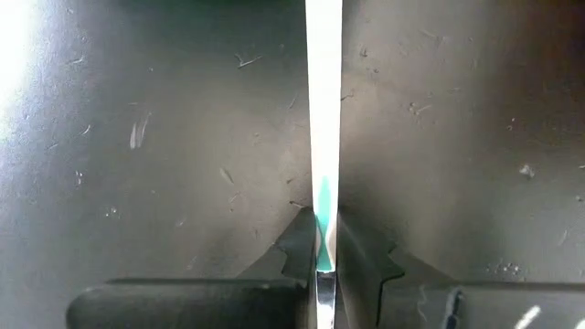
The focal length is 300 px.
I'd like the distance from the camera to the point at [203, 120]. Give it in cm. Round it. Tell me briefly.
12 centimetres from the camera.
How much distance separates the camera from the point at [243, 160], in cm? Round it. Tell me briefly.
Roughly 12 centimetres.
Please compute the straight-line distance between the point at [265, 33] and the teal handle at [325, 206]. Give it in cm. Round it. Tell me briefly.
I'd say 7 centimetres.
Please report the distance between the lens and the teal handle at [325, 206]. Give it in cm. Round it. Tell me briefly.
11 centimetres or so.
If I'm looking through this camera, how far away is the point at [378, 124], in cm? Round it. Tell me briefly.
I'd estimate 11 centimetres.
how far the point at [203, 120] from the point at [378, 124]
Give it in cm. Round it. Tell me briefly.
roughly 7 centimetres
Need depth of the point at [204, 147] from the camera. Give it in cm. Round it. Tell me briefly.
Roughly 12 centimetres from the viewpoint.
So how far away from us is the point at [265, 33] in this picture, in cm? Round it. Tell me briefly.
Somewhere near 12 centimetres.
